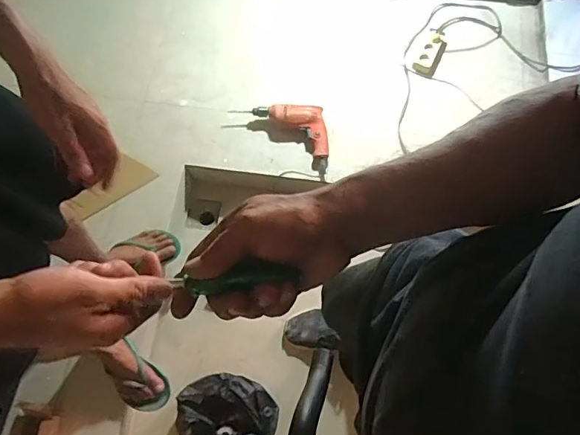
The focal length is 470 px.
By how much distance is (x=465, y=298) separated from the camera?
33.5 cm

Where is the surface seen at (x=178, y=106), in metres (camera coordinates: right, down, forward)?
(-0.347, -0.347, 1.462)

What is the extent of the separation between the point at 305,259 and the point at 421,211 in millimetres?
107

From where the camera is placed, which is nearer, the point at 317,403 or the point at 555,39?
the point at 317,403

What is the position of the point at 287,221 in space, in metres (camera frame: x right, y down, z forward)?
(-0.002, 0.002, 0.358)

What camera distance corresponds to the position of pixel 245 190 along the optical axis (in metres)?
1.46

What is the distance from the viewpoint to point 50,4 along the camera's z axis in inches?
67.92

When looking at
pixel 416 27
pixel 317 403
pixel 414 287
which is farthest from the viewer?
pixel 416 27

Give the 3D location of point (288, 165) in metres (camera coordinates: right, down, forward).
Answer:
(-0.002, -0.160, 1.414)

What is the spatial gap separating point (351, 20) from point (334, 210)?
157.7 centimetres

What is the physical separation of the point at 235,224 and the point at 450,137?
19.2cm

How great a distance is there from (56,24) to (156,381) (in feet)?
4.44

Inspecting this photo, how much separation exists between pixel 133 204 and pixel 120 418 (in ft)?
1.88

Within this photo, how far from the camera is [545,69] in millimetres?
1463

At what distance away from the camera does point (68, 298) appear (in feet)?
1.09

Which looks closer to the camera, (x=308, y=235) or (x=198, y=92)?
(x=308, y=235)

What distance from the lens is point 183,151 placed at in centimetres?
142.4

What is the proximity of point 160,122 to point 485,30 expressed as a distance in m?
1.12

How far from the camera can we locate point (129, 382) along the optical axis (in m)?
1.19

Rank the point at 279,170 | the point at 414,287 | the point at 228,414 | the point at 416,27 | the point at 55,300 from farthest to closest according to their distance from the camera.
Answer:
1. the point at 416,27
2. the point at 279,170
3. the point at 228,414
4. the point at 414,287
5. the point at 55,300

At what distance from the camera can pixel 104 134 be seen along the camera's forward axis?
20.13 inches

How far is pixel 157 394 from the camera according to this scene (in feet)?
3.91

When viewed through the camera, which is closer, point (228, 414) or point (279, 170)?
point (228, 414)
